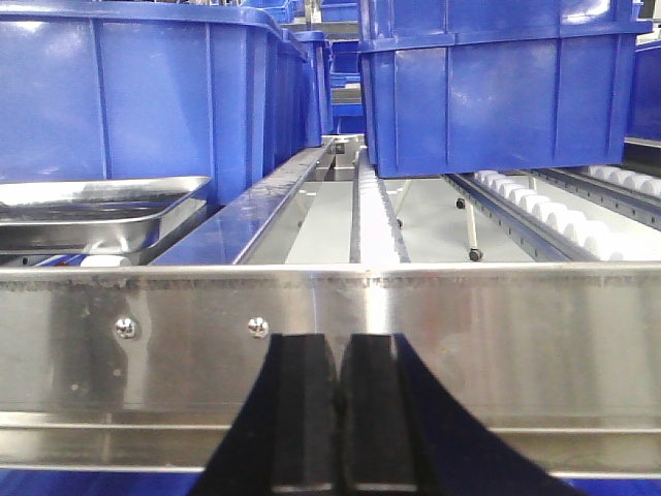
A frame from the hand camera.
Q: Which one is closer to the lens, point (504, 159) or the silver trays @ (98, 206), in this image?
A: silver trays @ (98, 206)
Q: For this image, determine the depth of point (560, 384). Measure in centimeters. Digits only.
A: 21.8
Q: Tell me the distance between the camera and point (168, 425). Measure in centimeters. Digits only.
A: 22.6
Q: distance camera point (443, 419)
Measure in centimeters. Digits only.
A: 8.3
